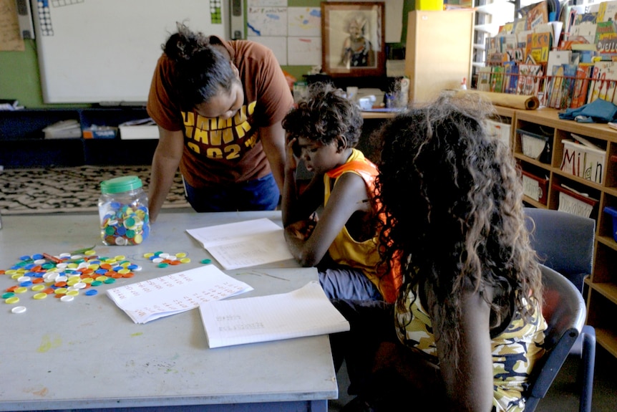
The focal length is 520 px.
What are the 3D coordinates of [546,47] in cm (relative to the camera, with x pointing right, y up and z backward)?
(121, 80, -262)

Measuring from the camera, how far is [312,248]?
1308 mm

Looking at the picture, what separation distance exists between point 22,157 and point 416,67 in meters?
3.63

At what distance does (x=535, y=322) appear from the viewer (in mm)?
983

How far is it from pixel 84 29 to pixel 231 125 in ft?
11.4

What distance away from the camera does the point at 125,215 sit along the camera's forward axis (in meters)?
1.45

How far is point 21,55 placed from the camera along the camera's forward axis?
14.7 feet

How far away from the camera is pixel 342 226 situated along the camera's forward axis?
1.38 metres

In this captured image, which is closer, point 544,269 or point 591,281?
point 544,269

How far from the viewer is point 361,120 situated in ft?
5.19

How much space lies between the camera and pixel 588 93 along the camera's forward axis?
226cm

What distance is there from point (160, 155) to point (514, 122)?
5.56 ft

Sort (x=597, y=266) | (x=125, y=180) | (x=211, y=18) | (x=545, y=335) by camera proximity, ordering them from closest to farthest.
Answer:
1. (x=545, y=335)
2. (x=125, y=180)
3. (x=597, y=266)
4. (x=211, y=18)

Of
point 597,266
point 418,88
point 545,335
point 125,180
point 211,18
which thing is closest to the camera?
point 545,335

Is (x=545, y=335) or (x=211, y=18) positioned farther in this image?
(x=211, y=18)

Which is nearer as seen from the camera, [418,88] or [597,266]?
[597,266]

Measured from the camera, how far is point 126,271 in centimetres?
126

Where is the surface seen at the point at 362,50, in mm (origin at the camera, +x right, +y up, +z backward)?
(478, 1375, -4559)

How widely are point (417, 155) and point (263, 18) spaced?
4005 mm

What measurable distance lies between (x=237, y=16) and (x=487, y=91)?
233cm

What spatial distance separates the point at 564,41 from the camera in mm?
2523

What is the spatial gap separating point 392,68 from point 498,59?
1237mm

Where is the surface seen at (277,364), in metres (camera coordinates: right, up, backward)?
(-0.05, -0.26, -0.86)
